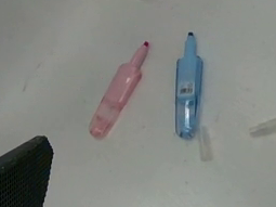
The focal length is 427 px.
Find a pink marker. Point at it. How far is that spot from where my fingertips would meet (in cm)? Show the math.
Where the fingertips would meet: at (176, 137), depth ≈ 14.9 cm
Pink marker: at (115, 103), depth ≈ 44.9 cm
Forward = object depth − fingertip depth = 44.9 − 14.9 = 30.0 cm
Right of the fingertips ≈ -6.7 cm
Down from the fingertips ≈ 0.1 cm
Distance = √(forward² + right² + down²) = √(30.0² + (-6.7)² + 0.1²) = 30.7 cm
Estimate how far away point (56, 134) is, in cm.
47.7
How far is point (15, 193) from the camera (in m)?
0.119
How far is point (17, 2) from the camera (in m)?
0.591
